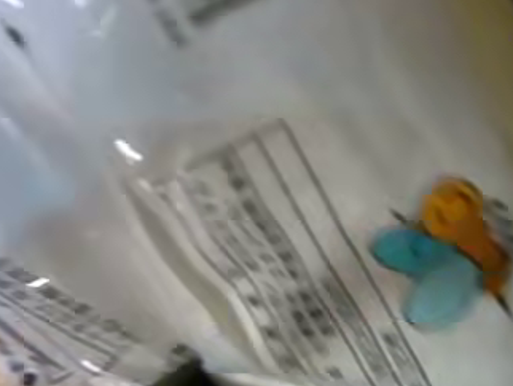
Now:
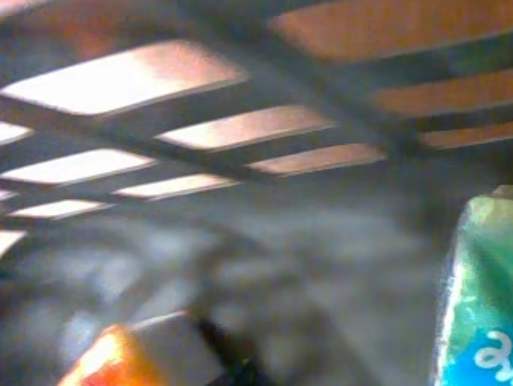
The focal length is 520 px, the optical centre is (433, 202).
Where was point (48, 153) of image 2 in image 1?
out of view
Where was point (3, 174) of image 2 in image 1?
out of view
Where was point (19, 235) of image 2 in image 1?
out of view
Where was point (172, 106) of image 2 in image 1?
out of view
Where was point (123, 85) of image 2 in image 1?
out of view
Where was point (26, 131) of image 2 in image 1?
out of view
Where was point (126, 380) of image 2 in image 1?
out of view
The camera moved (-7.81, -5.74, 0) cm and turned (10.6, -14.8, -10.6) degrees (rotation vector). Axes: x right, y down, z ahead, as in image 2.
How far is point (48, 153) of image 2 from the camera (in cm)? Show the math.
Same point in image 1: out of view, so can't triangulate
Estimated depth ≈ 8.3 cm
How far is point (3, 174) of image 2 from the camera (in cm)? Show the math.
Same point in image 1: out of view, so can't triangulate
Estimated depth ≈ 9.3 cm
